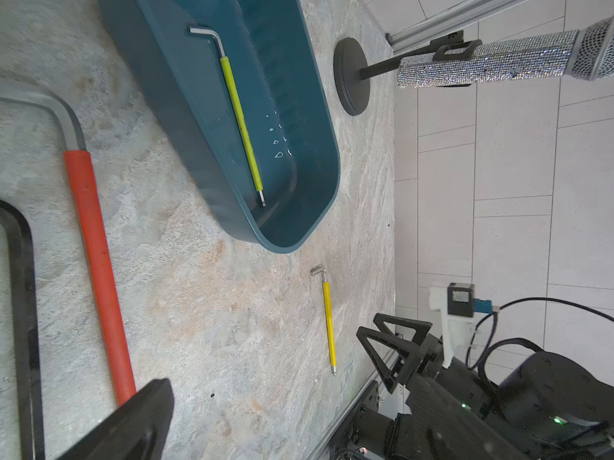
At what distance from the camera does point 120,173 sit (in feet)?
0.59

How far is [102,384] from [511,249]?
0.73 m

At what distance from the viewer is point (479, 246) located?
625mm

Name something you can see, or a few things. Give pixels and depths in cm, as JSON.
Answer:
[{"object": "round black stand", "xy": [352, 78], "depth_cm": 44.4}, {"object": "yellow-green hex key", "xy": [241, 124], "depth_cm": 26.1}]

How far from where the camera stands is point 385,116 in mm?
614

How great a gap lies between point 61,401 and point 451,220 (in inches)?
28.50

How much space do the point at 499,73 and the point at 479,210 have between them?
37.1 cm

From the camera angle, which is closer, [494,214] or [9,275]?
[9,275]

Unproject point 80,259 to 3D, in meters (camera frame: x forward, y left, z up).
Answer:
(0.161, 0.150, -0.018)

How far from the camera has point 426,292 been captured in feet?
2.29

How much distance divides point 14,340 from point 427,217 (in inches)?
28.64

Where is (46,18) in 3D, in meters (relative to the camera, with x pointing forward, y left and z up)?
(0.150, 0.155, 0.118)

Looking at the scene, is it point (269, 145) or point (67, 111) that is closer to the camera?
point (67, 111)

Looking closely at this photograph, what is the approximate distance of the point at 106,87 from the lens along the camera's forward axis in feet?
0.57

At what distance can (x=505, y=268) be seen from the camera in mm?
603

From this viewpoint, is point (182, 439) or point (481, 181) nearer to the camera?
point (182, 439)

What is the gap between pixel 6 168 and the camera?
13.5 cm

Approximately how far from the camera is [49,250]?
0.489ft
